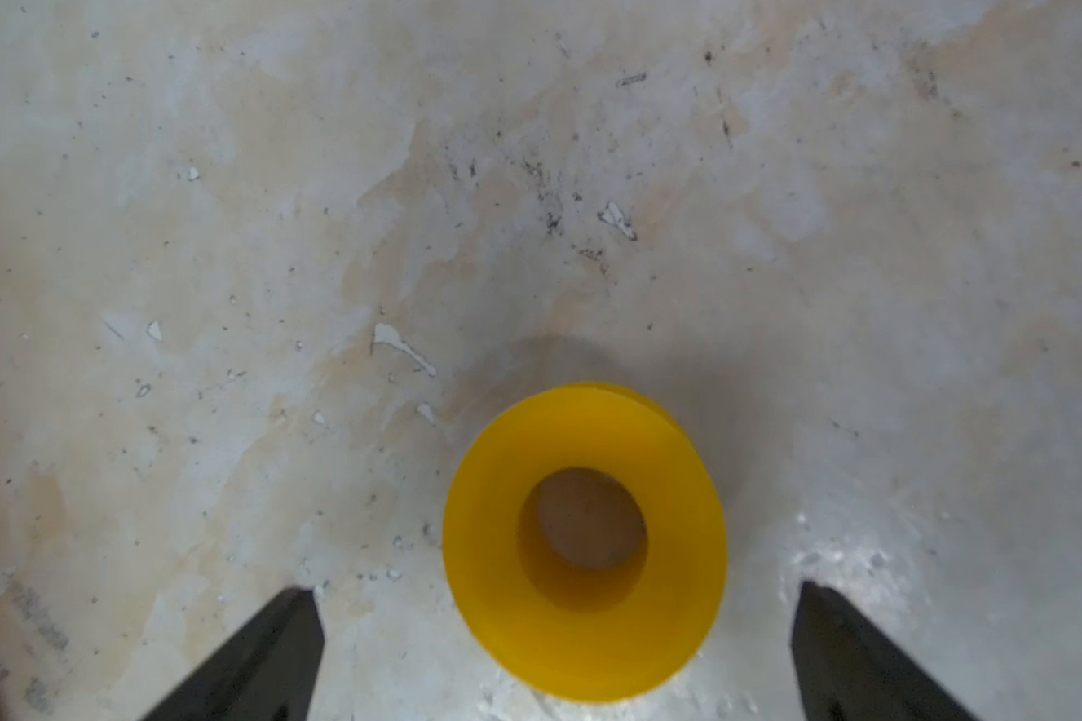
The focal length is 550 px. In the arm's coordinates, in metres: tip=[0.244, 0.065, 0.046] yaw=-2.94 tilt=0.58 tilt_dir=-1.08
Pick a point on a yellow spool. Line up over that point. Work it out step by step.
Yellow spool: pixel (589, 633)
Where the gripper would land: (557, 572)
Offset right in the image ≈ 0.008 m
Offset up in the image ≈ -0.008 m
Image right, in the arm's axes = (cos(yaw), sin(yaw)) = (cos(-2.94), sin(-2.94)) = (-0.980, -0.200)
Image up, in the arm's axes = (-sin(yaw), cos(yaw)) = (0.200, -0.980)
Move = offset right · image right + offset up · image up = 0.008 · (-0.980, -0.200) + (-0.008) · (0.200, -0.980) = (-0.009, 0.006) m
Target = tip + move = (0.244, 0.065) + (-0.009, 0.006) = (0.235, 0.071) m
Distance to move = √((-0.009)² + 0.006²) = 0.011 m
Lined up to begin with (within 0.02 m)? 0.011 < 0.02, so yes
